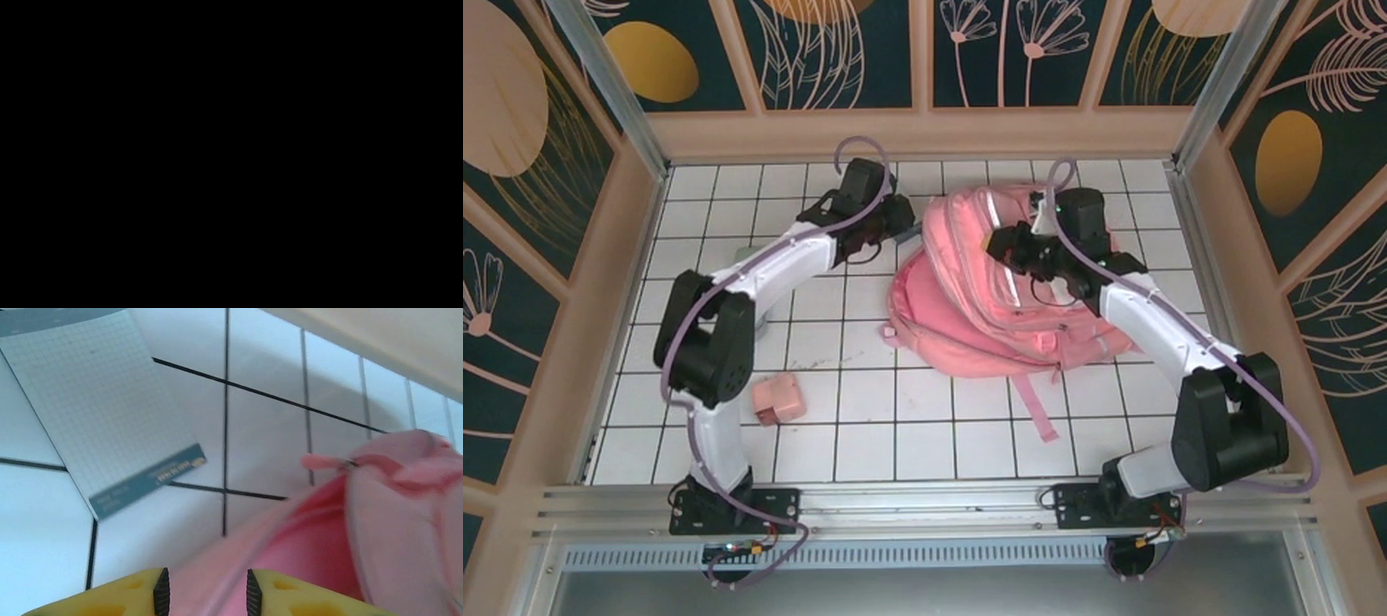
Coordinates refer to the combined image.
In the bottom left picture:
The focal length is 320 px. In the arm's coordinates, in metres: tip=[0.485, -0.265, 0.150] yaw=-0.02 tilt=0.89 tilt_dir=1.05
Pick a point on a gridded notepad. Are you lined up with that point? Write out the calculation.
Gridded notepad: pixel (93, 402)
Going straight down, the gripper lands at: (102, 571)
Offset right in the image ≈ -0.017 m
Offset up in the image ≈ 0.115 m
Image right, in the arm's axes = (cos(yaw), sin(yaw)) = (cos(-0.02), sin(-0.02)) = (1.000, -0.020)
Image up, in the arm's axes = (-sin(yaw), cos(yaw)) = (0.020, 1.000)
Move = offset right × image right + offset up × image up = -0.017 × (1.000, -0.020) + 0.115 × (0.020, 1.000) = (-0.015, 0.115) m
Target = tip + move = (0.485, -0.265) + (-0.015, 0.115) = (0.470, -0.150) m
Distance to move = √((-0.015)² + 0.115²) = 0.116 m
Lined up (within 0.02 m)? 0.116 ≥ 0.02, so no
